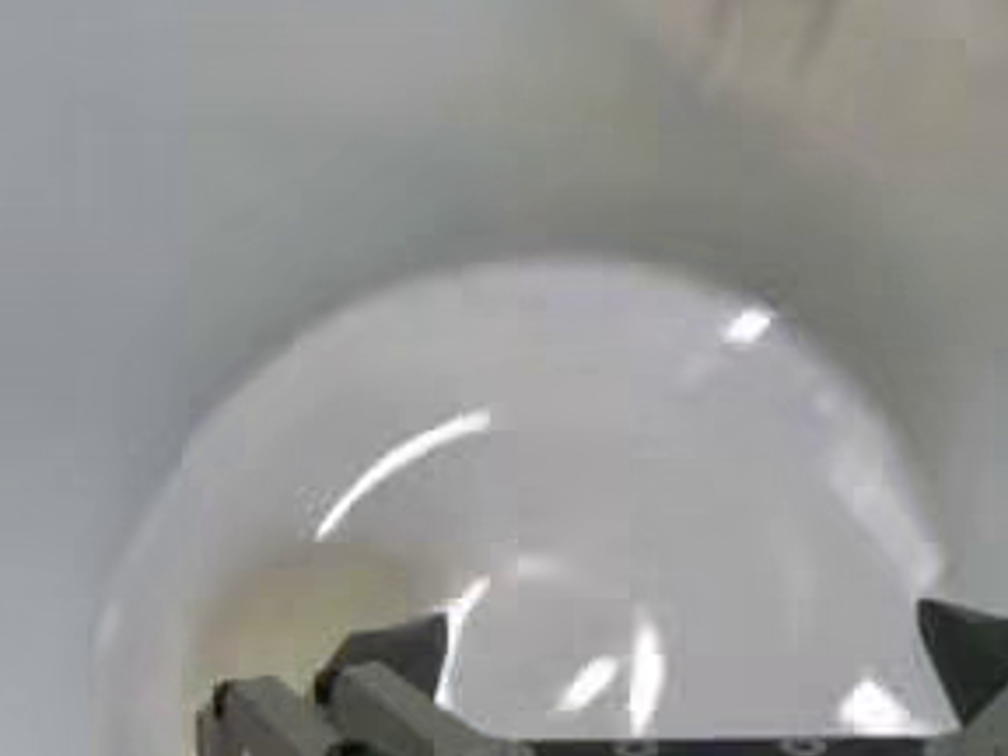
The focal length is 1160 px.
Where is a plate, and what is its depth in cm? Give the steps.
Location: (554, 453)
Opposite edges: (98, 718), (886, 427)
Apparent span = sqrt((886 - 98)**2 + (718 - 427)**2) = 840 px
Real span ~ 29.5 cm
Depth = focal length * real span / apparent span = 1160 * 29.5 / 840 = 40.7 cm
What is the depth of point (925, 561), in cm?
45.4
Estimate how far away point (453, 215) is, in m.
0.419
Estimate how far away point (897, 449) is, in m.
0.472
